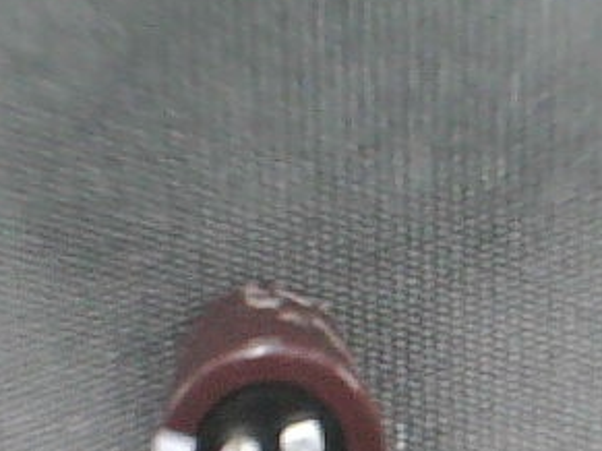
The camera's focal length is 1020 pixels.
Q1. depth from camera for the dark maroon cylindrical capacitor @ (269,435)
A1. roughly 4.7 in

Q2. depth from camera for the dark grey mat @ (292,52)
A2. roughly 6.4 in

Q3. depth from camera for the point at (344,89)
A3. roughly 6.5 in

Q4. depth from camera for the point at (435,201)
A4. roughly 6.7 in

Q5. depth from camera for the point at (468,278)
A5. roughly 6.7 in

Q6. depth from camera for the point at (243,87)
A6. roughly 6.5 in

